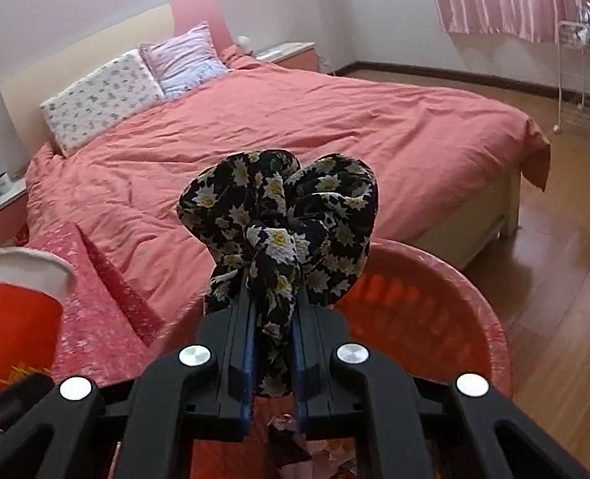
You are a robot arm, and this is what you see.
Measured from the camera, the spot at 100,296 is 39.0 cm away.
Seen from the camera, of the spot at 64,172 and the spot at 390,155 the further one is the spot at 64,172.
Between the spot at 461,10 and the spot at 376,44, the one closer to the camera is the spot at 461,10.
